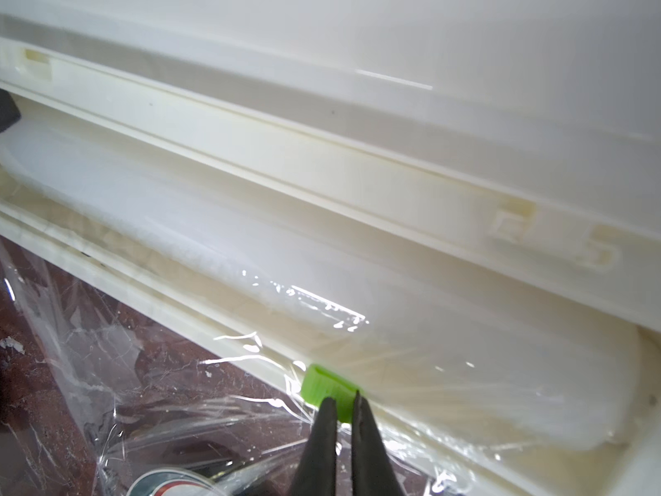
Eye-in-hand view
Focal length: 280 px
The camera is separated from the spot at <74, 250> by 14.0 centimetres.
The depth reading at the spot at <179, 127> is 9.7 centimetres.
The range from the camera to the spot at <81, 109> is 11.1 centimetres.
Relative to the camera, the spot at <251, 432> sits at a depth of 22.2 centimetres.
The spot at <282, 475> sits 21.8 centimetres from the camera.
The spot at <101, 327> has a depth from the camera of 26.7 centimetres.
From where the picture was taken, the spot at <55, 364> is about 30.0 centimetres away.
